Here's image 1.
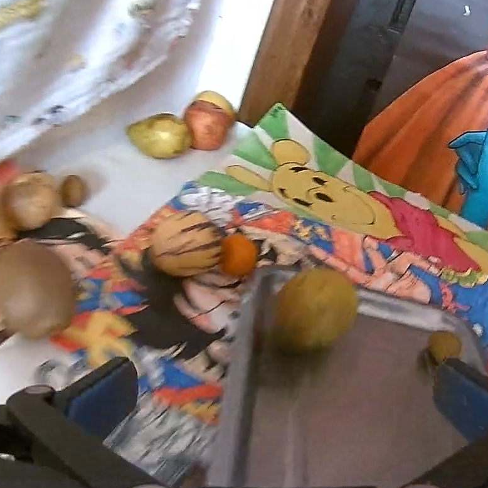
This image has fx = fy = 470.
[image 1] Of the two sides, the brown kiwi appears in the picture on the left.
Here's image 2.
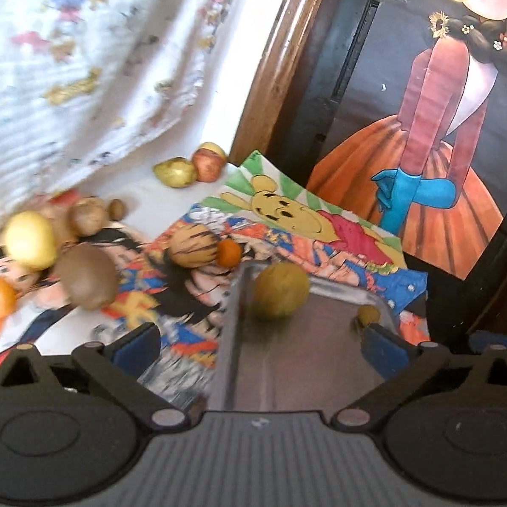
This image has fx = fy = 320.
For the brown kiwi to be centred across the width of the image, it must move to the right.
